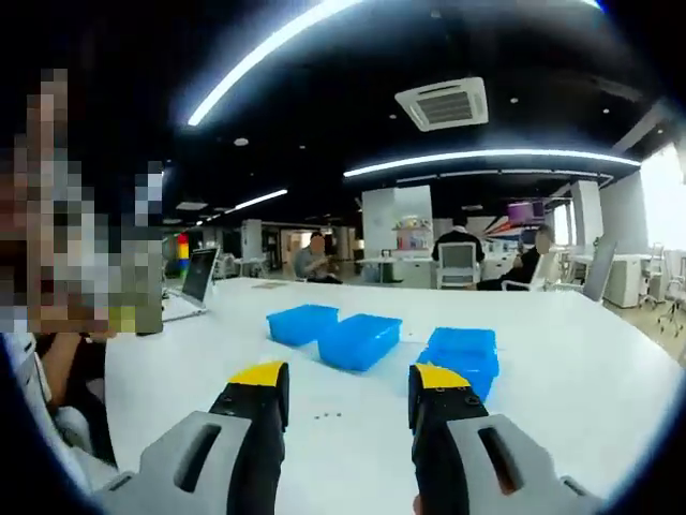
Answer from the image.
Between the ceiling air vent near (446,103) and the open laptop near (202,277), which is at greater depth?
The ceiling air vent
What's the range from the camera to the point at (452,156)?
315 centimeters
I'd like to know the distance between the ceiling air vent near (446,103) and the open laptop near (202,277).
254 centimeters
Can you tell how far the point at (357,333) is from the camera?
52 centimeters
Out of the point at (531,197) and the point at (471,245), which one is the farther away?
The point at (531,197)
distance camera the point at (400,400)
28 centimeters
